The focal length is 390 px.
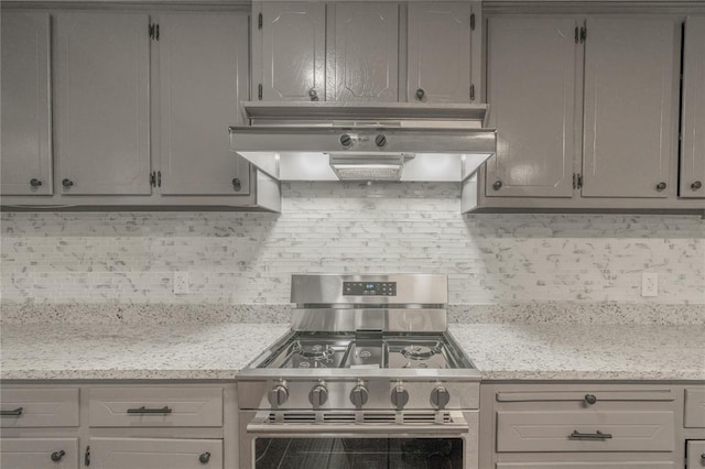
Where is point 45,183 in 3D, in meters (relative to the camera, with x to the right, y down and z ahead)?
(-1.31, -0.22, 1.67)

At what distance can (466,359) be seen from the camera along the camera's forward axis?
1.42m

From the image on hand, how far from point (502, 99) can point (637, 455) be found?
1.40m

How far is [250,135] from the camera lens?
1.32m

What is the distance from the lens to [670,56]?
5.41 ft

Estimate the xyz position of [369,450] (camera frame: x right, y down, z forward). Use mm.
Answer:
(56, 710, 1281)

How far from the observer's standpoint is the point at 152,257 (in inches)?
78.8

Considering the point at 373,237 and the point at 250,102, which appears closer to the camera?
the point at 250,102

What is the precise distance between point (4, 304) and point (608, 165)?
9.60ft

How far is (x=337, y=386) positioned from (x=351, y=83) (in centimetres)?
118

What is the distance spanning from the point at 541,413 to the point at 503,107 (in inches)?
47.1

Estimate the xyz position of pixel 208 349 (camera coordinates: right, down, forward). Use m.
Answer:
(-0.56, 0.45, 1.53)

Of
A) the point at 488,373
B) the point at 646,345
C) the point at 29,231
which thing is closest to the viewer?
the point at 488,373

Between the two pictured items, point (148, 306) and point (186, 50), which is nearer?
point (186, 50)

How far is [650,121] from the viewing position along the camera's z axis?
64.9 inches

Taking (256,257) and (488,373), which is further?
(256,257)

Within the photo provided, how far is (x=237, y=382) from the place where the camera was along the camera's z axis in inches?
52.1

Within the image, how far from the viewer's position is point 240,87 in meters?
1.67

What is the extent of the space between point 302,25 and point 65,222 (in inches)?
60.1

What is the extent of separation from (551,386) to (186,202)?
1.58 m

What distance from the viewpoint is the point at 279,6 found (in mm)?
1621

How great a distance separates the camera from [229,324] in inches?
77.2

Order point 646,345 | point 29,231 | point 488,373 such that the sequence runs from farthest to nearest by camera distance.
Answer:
point 29,231 → point 646,345 → point 488,373
